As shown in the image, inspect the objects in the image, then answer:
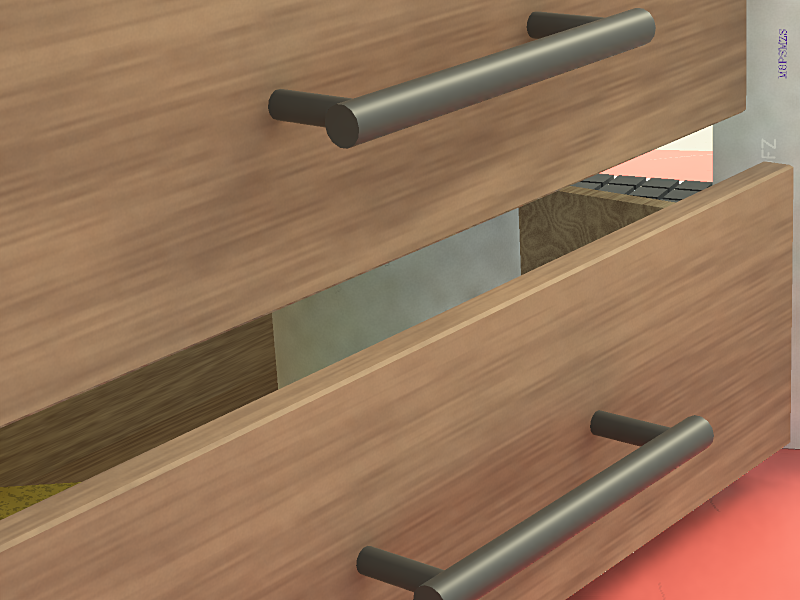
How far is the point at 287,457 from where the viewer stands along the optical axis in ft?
1.541

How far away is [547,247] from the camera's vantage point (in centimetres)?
72.0

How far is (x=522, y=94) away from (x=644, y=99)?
0.068m

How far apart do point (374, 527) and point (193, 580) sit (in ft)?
0.221

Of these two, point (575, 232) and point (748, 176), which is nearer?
point (748, 176)

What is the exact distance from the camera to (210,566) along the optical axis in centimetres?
45.4

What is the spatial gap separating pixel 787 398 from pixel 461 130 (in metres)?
0.208

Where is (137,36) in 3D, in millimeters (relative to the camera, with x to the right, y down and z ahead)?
(-61, -61, 433)

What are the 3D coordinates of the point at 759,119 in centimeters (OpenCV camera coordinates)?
(13.0, -6.5, 67.8)

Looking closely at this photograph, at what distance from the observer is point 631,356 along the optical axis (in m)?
0.590

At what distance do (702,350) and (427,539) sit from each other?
0.147m

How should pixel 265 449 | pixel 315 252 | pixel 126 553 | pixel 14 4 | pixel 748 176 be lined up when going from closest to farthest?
pixel 14 4, pixel 126 553, pixel 265 449, pixel 315 252, pixel 748 176

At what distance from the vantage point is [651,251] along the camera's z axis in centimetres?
58.8

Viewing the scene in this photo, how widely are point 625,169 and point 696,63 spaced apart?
1.581 feet

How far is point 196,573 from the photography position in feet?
1.480

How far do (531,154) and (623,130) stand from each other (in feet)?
0.164

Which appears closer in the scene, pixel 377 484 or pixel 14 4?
pixel 14 4

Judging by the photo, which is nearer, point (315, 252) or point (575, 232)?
point (315, 252)

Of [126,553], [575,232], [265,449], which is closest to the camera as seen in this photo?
[126,553]

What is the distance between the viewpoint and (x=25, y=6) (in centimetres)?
40.6

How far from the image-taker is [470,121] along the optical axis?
536mm

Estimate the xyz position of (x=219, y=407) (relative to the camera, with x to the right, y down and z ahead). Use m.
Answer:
(-0.072, 0.043, 0.747)

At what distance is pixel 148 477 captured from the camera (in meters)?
0.434
